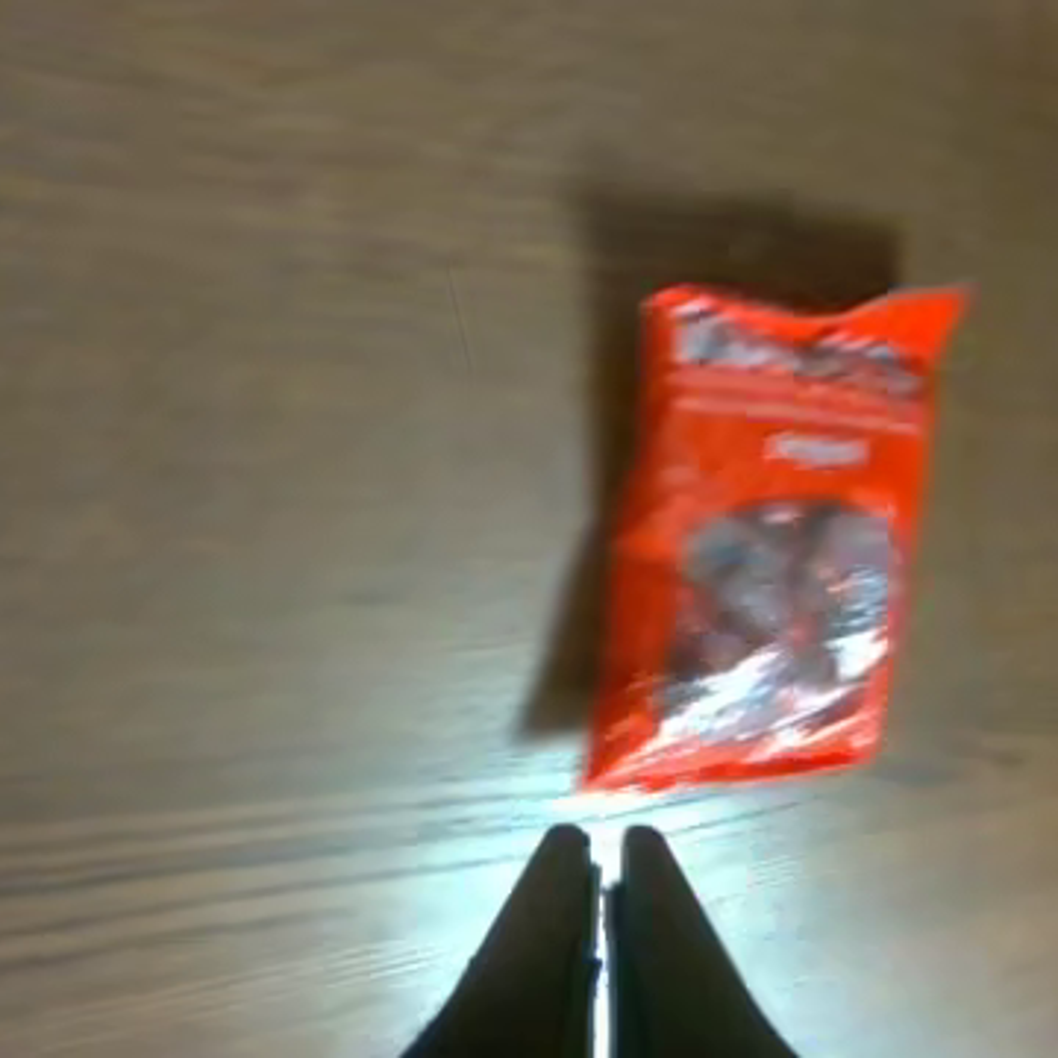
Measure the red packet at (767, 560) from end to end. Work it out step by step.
True span ≈ 14.3 cm
Opposite edges: (736, 780), (802, 312)
Span in the image = √((802 - 736)² + (780 - 312)²) = 473 px
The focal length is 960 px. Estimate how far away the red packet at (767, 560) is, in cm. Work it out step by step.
Depth = focal length · true span / span in the image = 960 · 14.3 / 473 = 29.0 cm
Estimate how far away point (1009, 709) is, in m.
0.379
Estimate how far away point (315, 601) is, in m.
0.242
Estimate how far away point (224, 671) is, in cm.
23.4
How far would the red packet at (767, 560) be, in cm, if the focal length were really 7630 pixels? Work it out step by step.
Depth = focal length · true span / span in the image = 7630 · 14.3 / 473 = 230.7 cm
